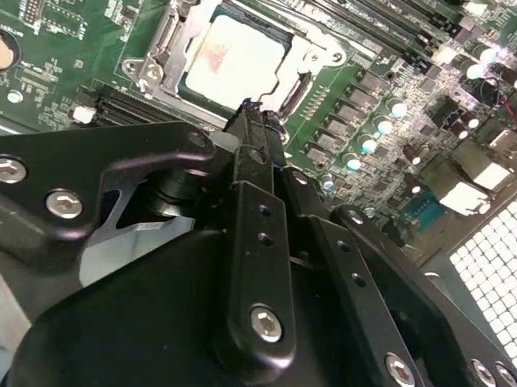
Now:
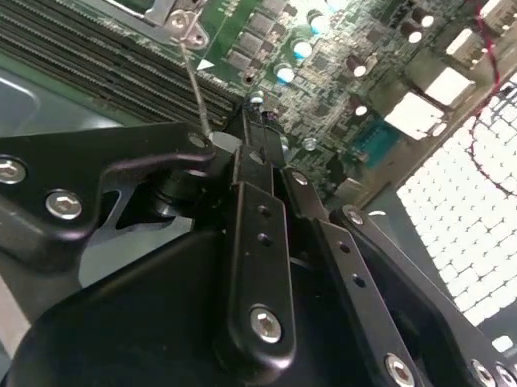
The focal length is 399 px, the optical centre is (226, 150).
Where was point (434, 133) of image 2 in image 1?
[480, 211]
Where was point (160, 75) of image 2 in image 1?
hidden
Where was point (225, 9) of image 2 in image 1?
[305, 115]
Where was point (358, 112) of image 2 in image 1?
[413, 190]
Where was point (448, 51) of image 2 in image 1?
[491, 145]
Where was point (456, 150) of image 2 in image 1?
[502, 229]
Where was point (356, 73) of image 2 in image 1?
[413, 162]
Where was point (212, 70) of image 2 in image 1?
[290, 160]
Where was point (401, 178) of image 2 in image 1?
[452, 246]
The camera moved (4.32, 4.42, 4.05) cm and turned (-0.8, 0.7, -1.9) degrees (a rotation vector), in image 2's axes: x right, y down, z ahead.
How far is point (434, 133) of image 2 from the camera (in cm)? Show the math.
Same point in image 1: (480, 211)
Lens distortion: small
With the camera's turn undone = (480, 211) rotated by (0.8, -0.7, 1.9) degrees = (471, 213)
Shift in y = 213 - 133 = 80 px
Pixels from centre = 213 - 150 = 63 px
Depth = (focal length · move down - pixels from centre · move ahead) / shift = (399 · 4.42 - 63 · 4.05) / 80 = (1763.58 - 255.15) / 80 = 1508.43 / 80 = 18.9 cm
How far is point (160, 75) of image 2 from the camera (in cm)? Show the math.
Same point in image 1: hidden, so can't triangulate
Depth ≈ 20.2 cm
